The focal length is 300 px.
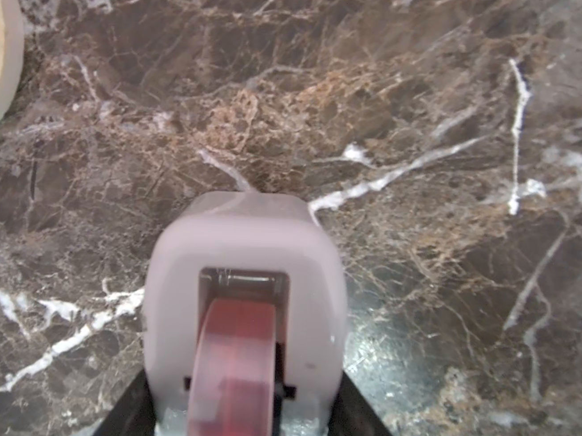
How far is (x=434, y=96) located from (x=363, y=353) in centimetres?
10.5

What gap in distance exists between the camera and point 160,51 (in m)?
0.115

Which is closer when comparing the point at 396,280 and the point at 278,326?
the point at 278,326

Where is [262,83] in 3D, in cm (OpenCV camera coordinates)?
(-1.3, -5.1, 12.1)

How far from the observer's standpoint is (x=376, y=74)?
0.407 ft

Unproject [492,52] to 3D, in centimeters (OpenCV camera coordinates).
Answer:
(7.4, -5.8, 12.6)

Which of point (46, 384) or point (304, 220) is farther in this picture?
point (46, 384)

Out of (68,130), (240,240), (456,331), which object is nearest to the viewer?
(240,240)

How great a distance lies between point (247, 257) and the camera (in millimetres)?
73

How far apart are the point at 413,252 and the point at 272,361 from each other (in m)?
0.087

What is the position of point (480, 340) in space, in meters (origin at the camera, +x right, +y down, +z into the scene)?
(0.080, 0.050, 0.146)

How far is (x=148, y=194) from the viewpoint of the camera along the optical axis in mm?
124

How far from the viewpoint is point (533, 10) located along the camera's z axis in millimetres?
125

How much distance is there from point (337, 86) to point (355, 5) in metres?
0.028

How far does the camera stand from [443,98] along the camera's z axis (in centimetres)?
12.7

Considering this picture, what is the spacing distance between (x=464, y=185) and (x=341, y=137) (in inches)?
2.07

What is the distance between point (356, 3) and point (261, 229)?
0.317 ft

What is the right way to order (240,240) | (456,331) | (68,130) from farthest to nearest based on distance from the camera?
(456,331)
(68,130)
(240,240)

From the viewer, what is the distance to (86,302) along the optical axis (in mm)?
130

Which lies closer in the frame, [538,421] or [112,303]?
[112,303]

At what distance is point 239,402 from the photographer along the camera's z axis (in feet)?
0.220

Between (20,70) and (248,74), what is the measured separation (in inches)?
3.92

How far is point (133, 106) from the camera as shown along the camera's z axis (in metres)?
0.118
